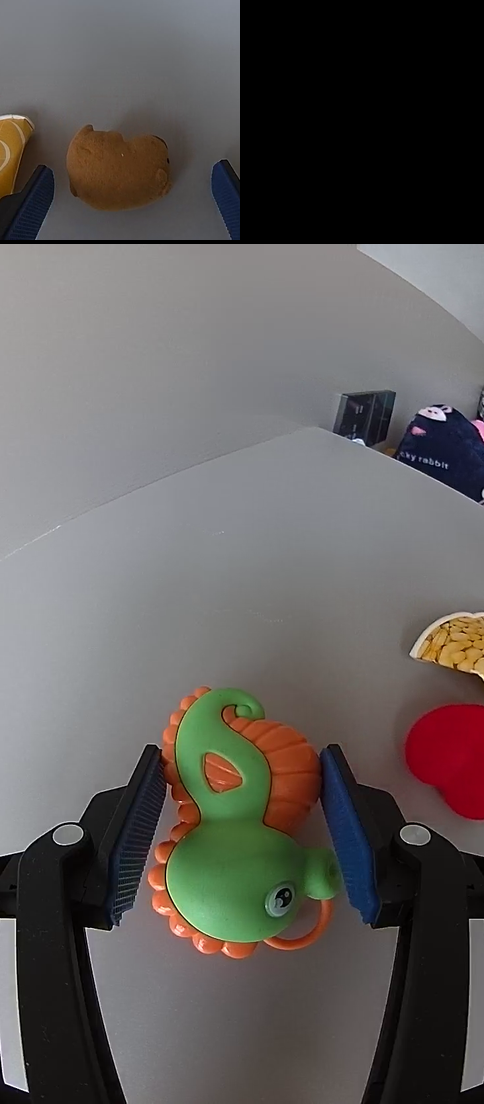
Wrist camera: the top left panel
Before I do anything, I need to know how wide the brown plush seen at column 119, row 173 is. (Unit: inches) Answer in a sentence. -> Width-wise, the brown plush seen at column 119, row 173 comes in at 1.8 in.
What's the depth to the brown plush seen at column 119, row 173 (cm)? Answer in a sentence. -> The brown plush seen at column 119, row 173 is at a depth of 10.6 cm.
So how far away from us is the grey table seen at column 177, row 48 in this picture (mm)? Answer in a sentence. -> The distance between the lens and the grey table seen at column 177, row 48 is 182 mm.
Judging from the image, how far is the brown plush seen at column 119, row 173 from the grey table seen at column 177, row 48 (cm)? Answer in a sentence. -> The brown plush seen at column 119, row 173 and the grey table seen at column 177, row 48 are 10.6 cm apart.
